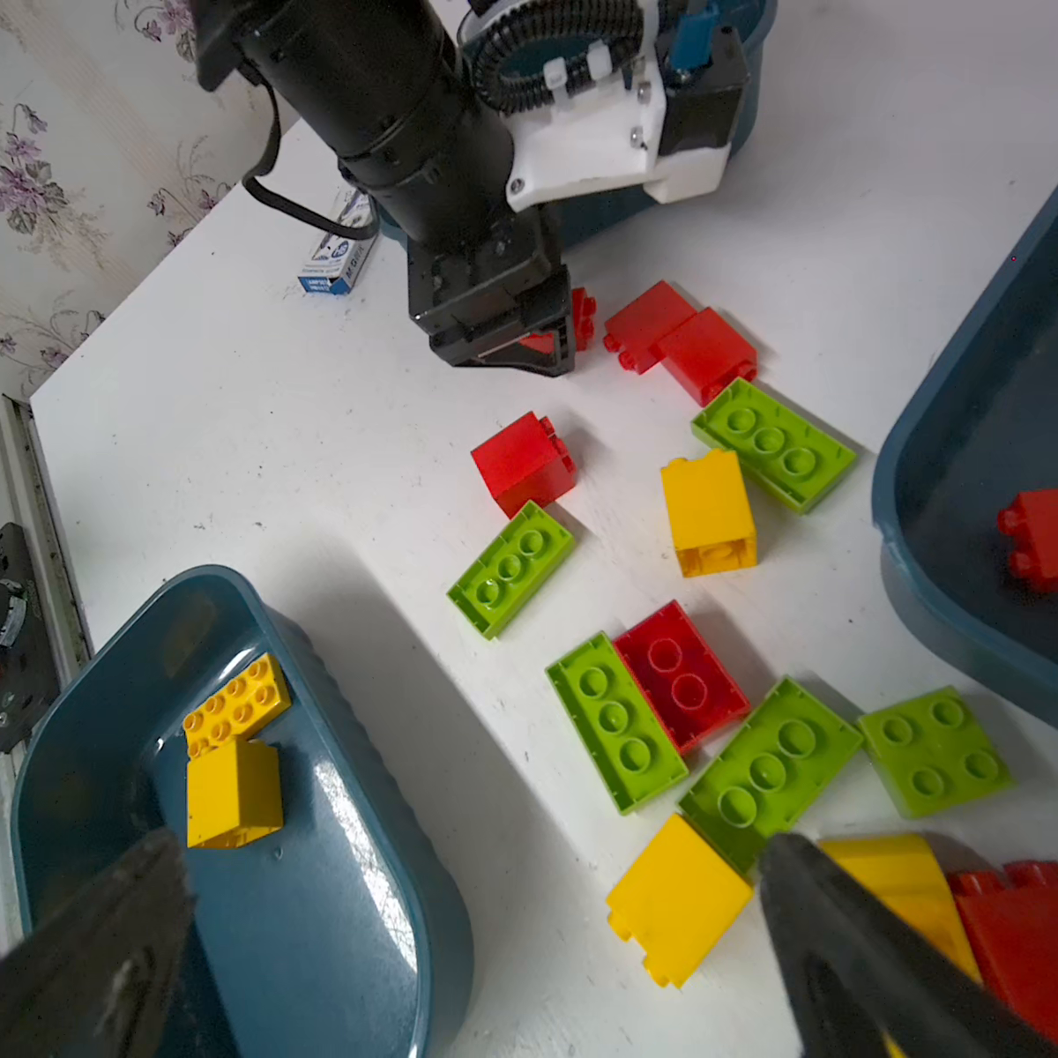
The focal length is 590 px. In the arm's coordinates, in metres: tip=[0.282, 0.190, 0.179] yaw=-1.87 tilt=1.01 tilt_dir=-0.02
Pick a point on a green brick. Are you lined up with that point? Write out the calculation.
Green brick: pixel (629, 747)
Spot straight below the gripper: (638, 858)
Offset right in the image ≈ 0.003 m
Offset up in the image ≈ 0.038 m
Image right, in the arm's axes = (cos(yaw), sin(yaw)) = (cos(-1.87), sin(-1.87)) = (-0.295, -0.956)
Image up, in the arm's axes = (-sin(yaw), cos(yaw)) = (0.956, -0.295)
Move = offset right · image right + offset up · image up = 0.003 · (-0.295, -0.956) + 0.038 · (0.956, -0.295) = (0.035, -0.014) m
Target = tip + move = (0.282, 0.190) + (0.035, -0.014) = (0.317, 0.176) m
Distance to move = √(0.035² + (-0.014)²) = 0.038 m
Lined up (within 0.02 m)? 0.038 ≥ 0.02, so no
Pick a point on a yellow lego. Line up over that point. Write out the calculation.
Yellow lego: pixel (677, 901)
Spot straight below the gripper: (638, 858)
Offset right in the image ≈ 0.016 m
Offset up in the image ≈ -0.013 m
Image right, in the arm's axes = (cos(yaw), sin(yaw)) = (cos(-1.87), sin(-1.87)) = (-0.295, -0.956)
Image up, in the arm's axes = (-sin(yaw), cos(yaw)) = (0.956, -0.295)
Move = offset right · image right + offset up · image up = 0.016 · (-0.295, -0.956) + (-0.013) · (0.956, -0.295) = (-0.017, -0.011) m
Target = tip + move = (0.282, 0.190) + (-0.017, -0.011) = (0.265, 0.179) m
Distance to move = √((-0.017)² + (-0.011)²) = 0.02025 m
Lined up before the move (within 0.02 m)? 0.02025 ≥ 0.02, so no
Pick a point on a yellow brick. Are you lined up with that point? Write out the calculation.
Yellow brick: pixel (230, 777)
Spot straight below the gripper: (638, 858)
Offset right in the image ≈ -0.185 m
Offset up in the image ≈ 0.033 m
Image right, in the arm's axes = (cos(yaw), sin(yaw)) = (cos(-1.87), sin(-1.87)) = (-0.295, -0.956)
Image up, in the arm's axes = (-sin(yaw), cos(yaw)) = (0.956, -0.295)
Move = offset right · image right + offset up · image up = -0.185 · (-0.295, -0.956) + 0.033 · (0.956, -0.295) = (0.086, 0.167) m
Target = tip + move = (0.282, 0.190) + (0.086, 0.167) = (0.368, 0.357) m
Distance to move = √(0.086² + 0.167²) = 0.188 m
Lined up (within 0.02 m)? 0.188 ≥ 0.02, so no
